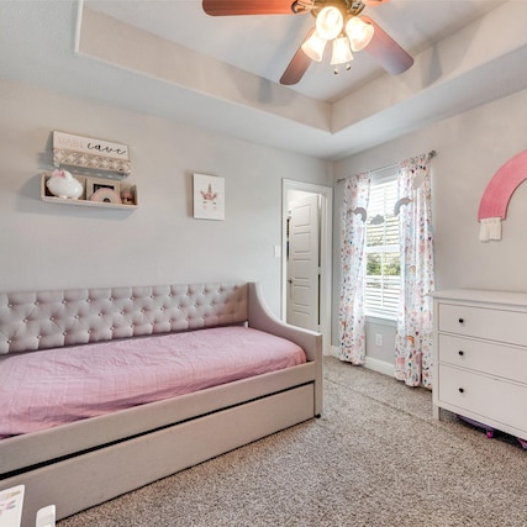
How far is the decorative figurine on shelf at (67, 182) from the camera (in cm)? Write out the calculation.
Endpoints: (46, 186), (83, 186)
Physical size ~ 25.8 cm
Size in the image = 83 - 46 = 37 px
Focal length ~ 320 px
Distance from the camera = focal length * physical size / size in the image = 320 * 25.8 / 37 = 223.1 cm
